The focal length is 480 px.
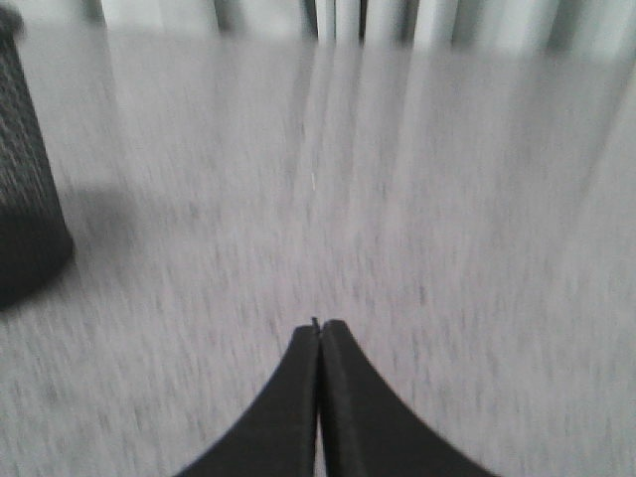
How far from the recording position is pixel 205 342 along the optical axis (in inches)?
7.37

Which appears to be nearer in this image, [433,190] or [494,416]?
[494,416]

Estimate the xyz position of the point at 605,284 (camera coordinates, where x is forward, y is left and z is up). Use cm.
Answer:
(23.2, -13.4, -2.7)

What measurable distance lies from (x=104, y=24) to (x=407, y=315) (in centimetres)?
53.7

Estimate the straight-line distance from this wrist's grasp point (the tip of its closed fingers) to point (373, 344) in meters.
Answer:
0.078

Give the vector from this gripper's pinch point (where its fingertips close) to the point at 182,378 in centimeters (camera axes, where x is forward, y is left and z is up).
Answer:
(5.6, 5.0, -2.1)

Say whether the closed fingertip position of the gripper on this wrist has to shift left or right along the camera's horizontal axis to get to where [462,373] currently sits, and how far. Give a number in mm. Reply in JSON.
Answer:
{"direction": "right", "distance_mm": 52}

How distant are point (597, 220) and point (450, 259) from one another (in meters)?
0.104

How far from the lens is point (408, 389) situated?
0.176 meters

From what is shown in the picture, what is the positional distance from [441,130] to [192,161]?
191mm

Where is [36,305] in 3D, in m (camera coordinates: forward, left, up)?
(0.198, 0.115, -0.031)

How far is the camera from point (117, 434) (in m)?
0.155

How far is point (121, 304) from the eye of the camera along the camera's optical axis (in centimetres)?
20.2

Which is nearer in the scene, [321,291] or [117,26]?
[321,291]

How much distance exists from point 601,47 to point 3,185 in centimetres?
62.9

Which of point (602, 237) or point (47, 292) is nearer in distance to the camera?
point (47, 292)

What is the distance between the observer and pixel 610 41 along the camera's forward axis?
573 millimetres

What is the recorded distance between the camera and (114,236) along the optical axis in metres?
0.241

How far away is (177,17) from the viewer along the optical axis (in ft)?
1.873

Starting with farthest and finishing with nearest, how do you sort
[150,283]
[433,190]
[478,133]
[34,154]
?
[478,133]
[433,190]
[150,283]
[34,154]

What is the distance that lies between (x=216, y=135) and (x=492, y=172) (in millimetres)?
192

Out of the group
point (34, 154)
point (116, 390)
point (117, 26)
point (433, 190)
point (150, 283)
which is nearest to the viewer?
point (116, 390)

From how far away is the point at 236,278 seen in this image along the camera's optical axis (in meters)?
0.219

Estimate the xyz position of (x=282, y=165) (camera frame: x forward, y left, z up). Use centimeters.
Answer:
(31.5, 2.5, 4.1)

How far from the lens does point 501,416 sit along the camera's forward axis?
0.551 ft

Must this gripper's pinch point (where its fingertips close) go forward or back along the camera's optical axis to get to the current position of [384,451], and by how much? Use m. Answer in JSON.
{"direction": "back", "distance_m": 0.052}

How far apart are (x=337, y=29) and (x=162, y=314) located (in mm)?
473
